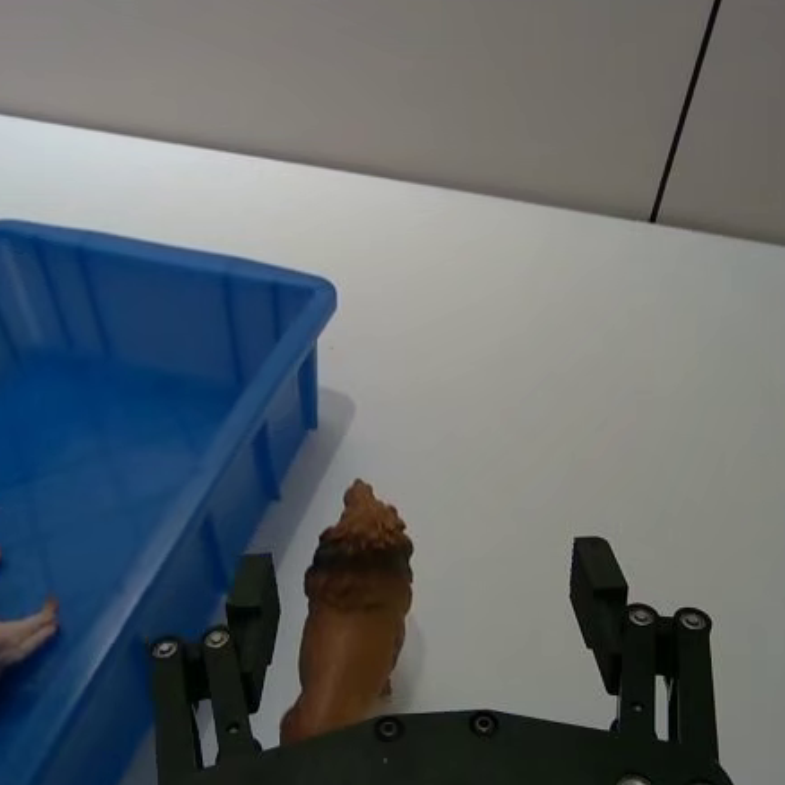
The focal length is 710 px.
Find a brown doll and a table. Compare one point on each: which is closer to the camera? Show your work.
Brown doll: pixel (353, 608), depth ≈ 20.9 cm
Table: pixel (640, 370), depth ≈ 38.9 cm
Depths: 20.9 < 38.9
Closer: brown doll
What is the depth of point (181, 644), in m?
0.148
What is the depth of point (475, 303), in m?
0.430
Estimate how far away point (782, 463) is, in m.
0.339
